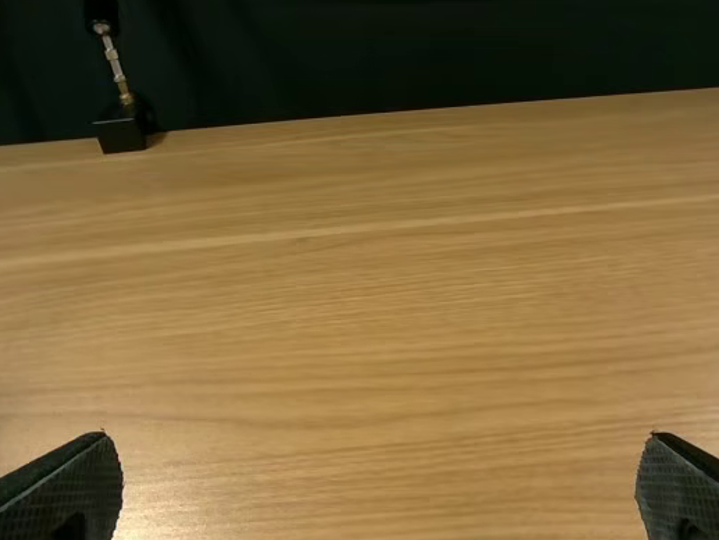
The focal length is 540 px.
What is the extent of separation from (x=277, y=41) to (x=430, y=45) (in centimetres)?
19.0

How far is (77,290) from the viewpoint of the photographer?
0.383 metres

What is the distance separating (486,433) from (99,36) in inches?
21.15

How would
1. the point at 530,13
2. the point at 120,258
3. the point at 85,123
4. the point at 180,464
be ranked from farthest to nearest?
the point at 85,123 > the point at 530,13 > the point at 120,258 > the point at 180,464

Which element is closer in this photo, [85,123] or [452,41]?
[452,41]

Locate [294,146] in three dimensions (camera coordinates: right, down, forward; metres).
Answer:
(-0.066, -0.125, 0.549)

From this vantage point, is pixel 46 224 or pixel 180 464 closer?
pixel 180 464

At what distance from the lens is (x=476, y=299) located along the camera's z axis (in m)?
0.342

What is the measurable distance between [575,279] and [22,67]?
2.289ft

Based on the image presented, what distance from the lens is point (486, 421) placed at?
26.9 cm

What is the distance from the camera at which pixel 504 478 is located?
24.4 centimetres

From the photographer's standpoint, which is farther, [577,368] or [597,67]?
[597,67]

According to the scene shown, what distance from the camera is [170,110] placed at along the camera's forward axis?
72.2 centimetres

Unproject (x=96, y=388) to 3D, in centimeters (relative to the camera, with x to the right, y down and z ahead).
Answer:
(-14.8, 6.7, 30.8)

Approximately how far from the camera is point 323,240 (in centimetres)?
41.0

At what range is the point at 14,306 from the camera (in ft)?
1.229

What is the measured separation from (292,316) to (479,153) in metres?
0.265

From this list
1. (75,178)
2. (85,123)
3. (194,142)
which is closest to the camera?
(75,178)

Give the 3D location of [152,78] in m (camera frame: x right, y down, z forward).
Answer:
(-0.267, -0.247, 0.699)

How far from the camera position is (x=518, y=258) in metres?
0.374

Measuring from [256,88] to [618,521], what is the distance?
2.087ft

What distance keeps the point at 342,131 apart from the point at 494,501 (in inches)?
16.67

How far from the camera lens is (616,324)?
0.315m
